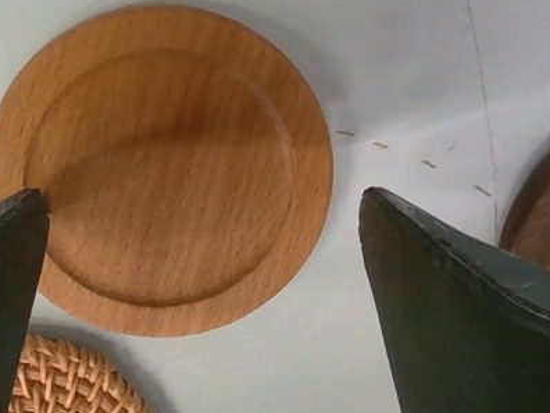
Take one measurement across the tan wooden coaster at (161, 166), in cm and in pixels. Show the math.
Physical size ~ 8.9 cm
Edge pixels: (77, 25), (249, 311)
Size in the image = sqrt((249 - 77)**2 + (311 - 25)**2) = 334 px
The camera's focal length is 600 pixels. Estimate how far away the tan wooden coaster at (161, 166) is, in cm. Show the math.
Distance from the camera = focal length * physical size / size in the image = 600 * 8.9 / 334 = 16.0 cm
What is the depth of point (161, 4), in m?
0.148
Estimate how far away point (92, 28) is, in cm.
14.2
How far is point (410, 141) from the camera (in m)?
0.164
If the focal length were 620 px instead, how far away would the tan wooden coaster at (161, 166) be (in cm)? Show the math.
Distance from the camera = focal length * physical size / size in the image = 620 * 8.9 / 334 = 16.5 cm
